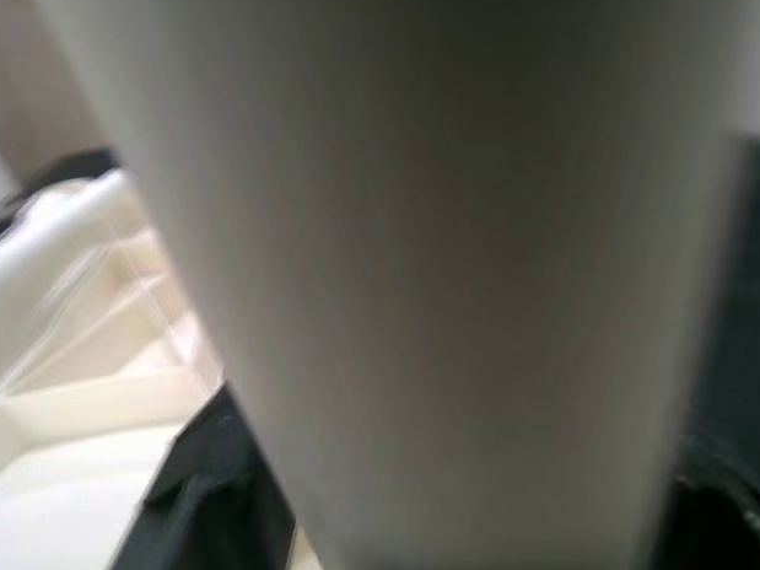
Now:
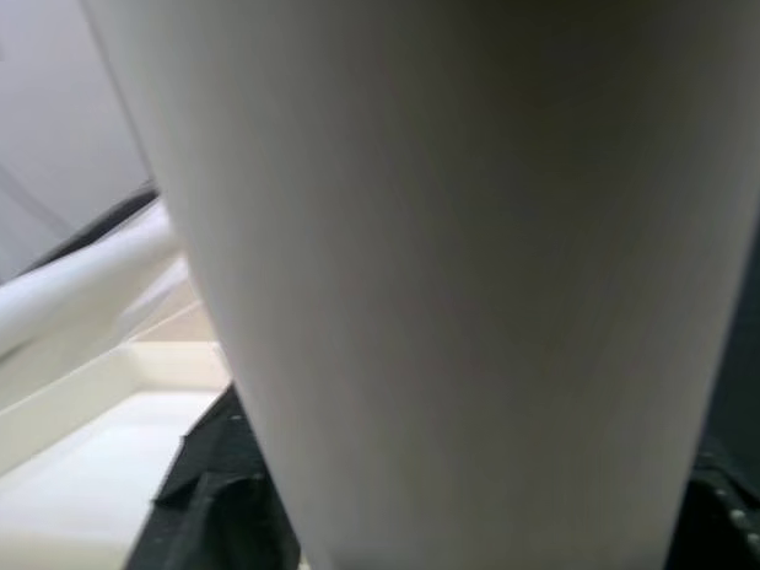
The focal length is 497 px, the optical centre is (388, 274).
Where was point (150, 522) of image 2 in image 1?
on the gripper
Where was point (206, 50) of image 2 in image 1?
out of view
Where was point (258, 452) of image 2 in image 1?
on the gripper
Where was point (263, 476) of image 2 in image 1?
on the gripper
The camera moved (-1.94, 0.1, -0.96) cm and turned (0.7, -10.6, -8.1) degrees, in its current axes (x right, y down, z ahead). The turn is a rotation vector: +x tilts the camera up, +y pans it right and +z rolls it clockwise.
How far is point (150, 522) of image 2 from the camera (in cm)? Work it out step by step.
In image 1: it moves with the camera, so can't triangulate
Estimated depth ≈ 5.9 cm
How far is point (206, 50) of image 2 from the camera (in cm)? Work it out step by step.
In image 1: out of view, so can't triangulate
Estimated depth ≈ 4.6 cm
